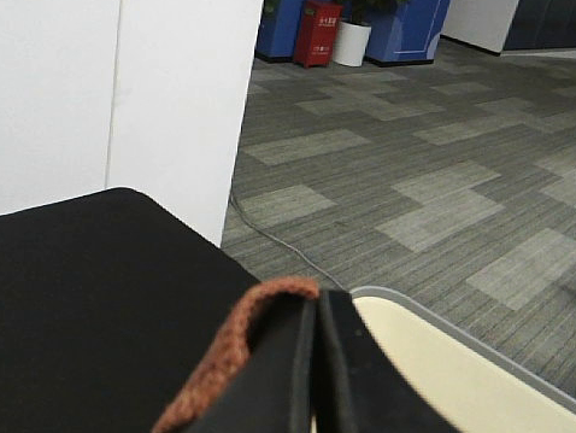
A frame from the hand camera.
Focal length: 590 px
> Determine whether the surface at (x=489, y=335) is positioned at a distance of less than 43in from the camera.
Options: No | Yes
No
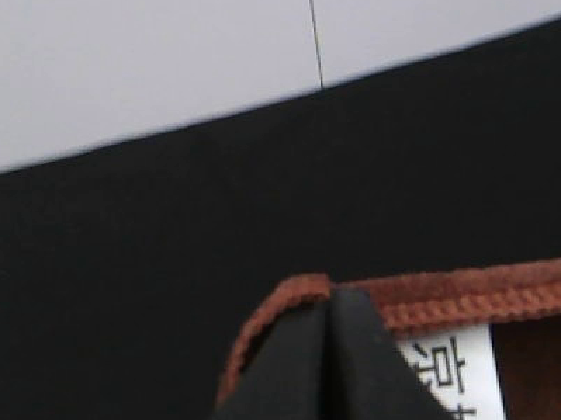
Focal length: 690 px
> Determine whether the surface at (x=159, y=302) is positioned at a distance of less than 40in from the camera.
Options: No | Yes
Yes
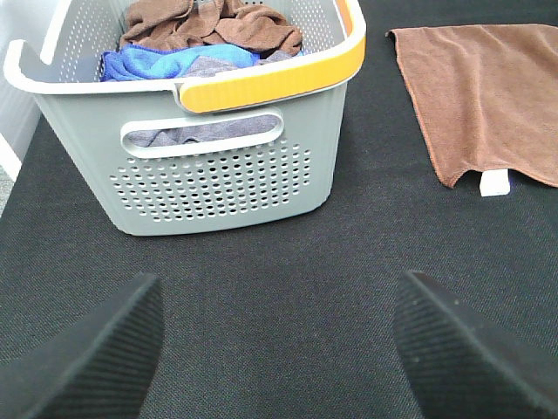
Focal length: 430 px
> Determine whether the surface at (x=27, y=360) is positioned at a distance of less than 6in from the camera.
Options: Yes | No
Yes
